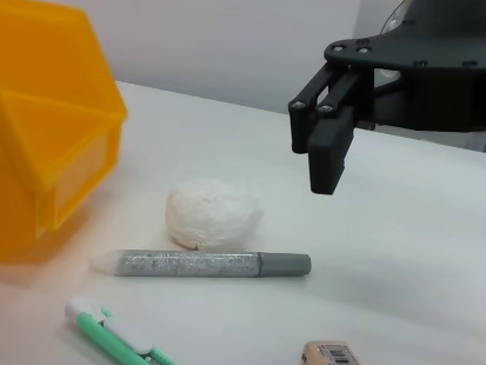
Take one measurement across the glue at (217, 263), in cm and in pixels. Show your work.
Real span ≈ 12.8 cm
Edge pixels: (93, 263), (311, 263)
Span in pixels = 311 - 93 = 218 px
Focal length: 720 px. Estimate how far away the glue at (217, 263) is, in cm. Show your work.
Distance = focal length × real span / span in pixels = 720 × 12.8 / 218 = 42.3 cm
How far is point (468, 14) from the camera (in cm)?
30.0
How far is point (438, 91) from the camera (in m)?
0.273
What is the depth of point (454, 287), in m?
0.448
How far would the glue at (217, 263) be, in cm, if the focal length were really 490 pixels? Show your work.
Distance = focal length × real span / span in pixels = 490 × 12.8 / 218 = 28.8 cm
